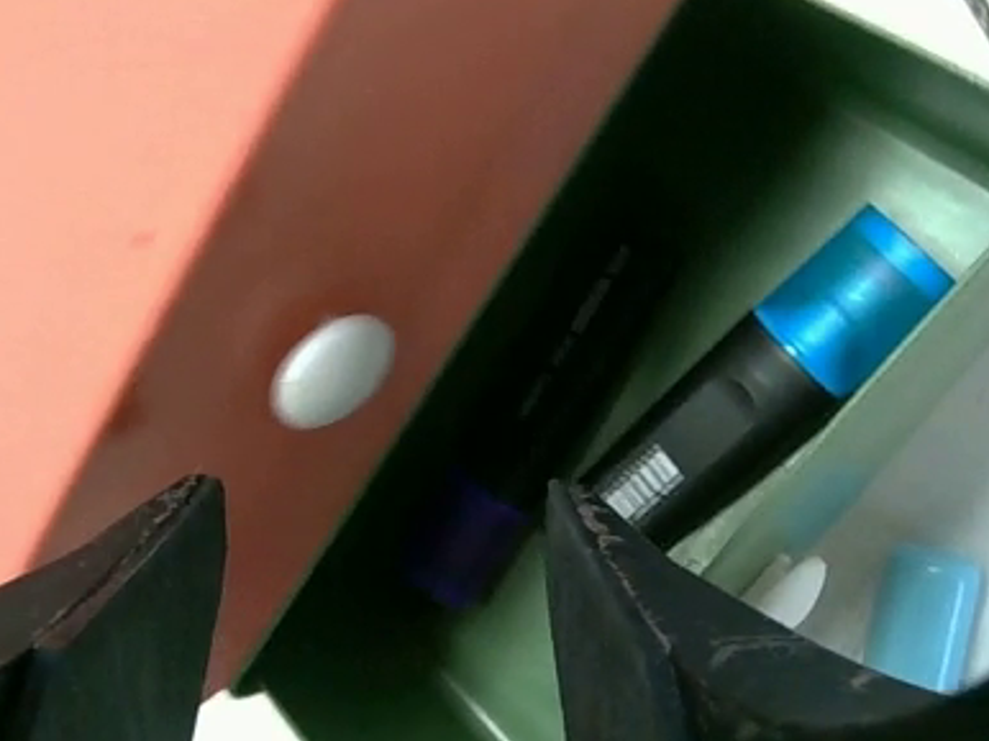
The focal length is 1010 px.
Tell me how far into the scene the green drawer at (775, 114) sits, measured from the camera.

22.1 cm

What distance lies between the blue cap at (864, 291) and the tips of the gripper?

11.4 cm

left or right of the gripper, the green drawer at (775, 114)?

right

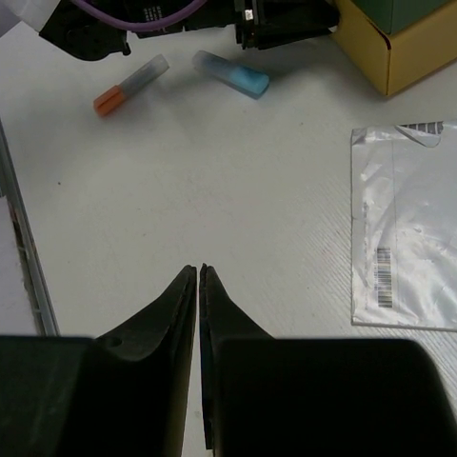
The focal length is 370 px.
Tell me how far into the scene the orange highlighter at (153, 69) sits, measured from the camera.

49.9 cm

left or right of the gripper, the orange highlighter at (153, 69)?

left

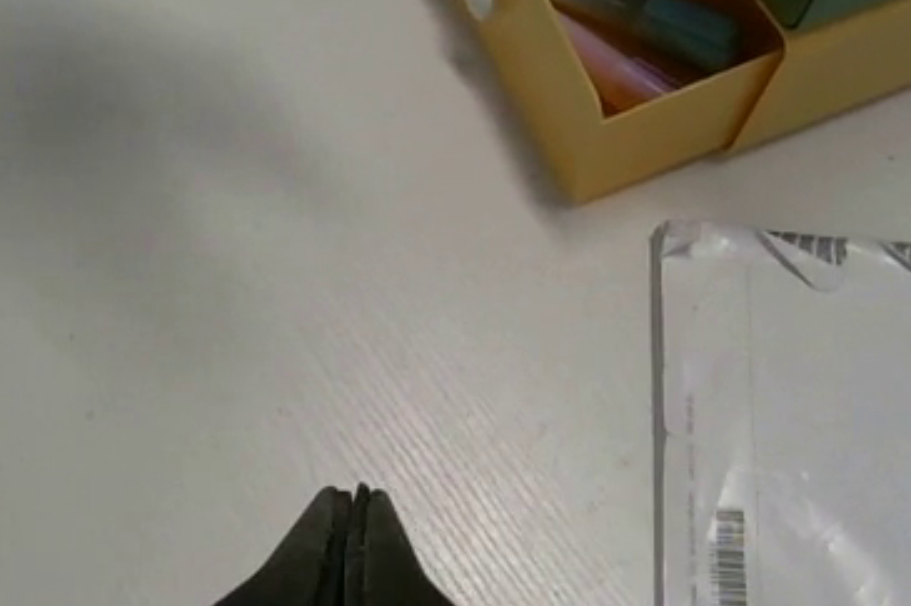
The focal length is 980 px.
Tell me how far into the scene the pink highlighter at (625, 81) sits, measured from the camera.

40.9 cm

left or right of the gripper, the pink highlighter at (625, 81)?

right

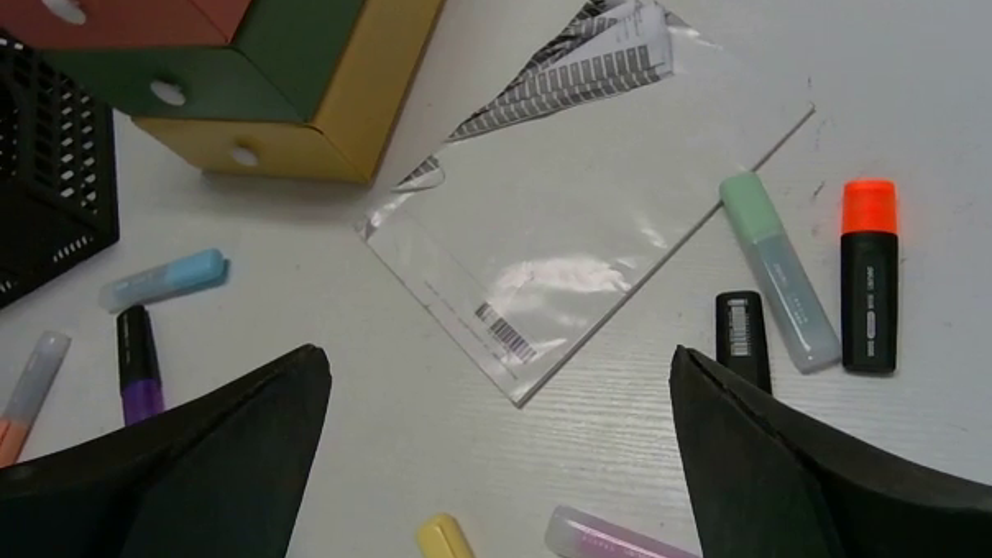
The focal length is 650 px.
Tell me how far into the scene the black-purple marker at (137, 352) sits, measured from the camera.

47.4 cm

left or right of the gripper, the black-purple marker at (137, 352)?

left

